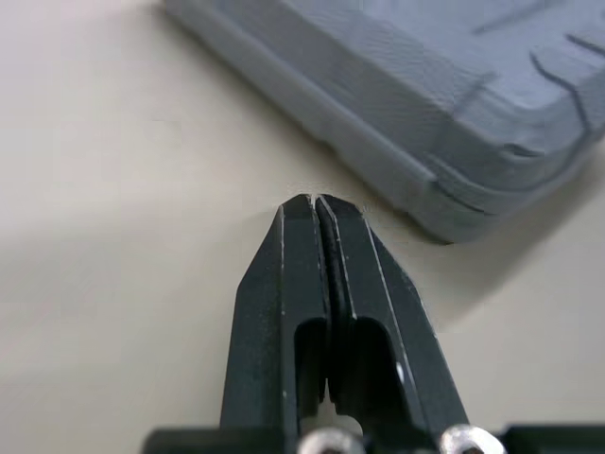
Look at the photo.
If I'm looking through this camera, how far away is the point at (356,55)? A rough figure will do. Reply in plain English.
Looks like 4 in.
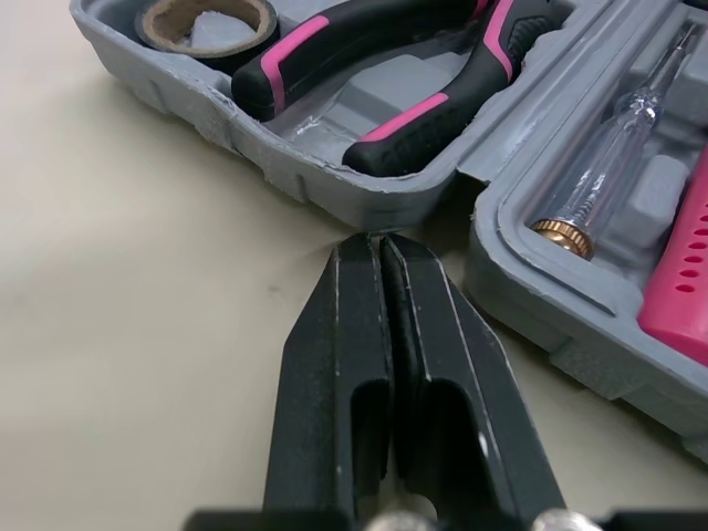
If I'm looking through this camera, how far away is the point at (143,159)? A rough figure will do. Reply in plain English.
Looks like 5 in.
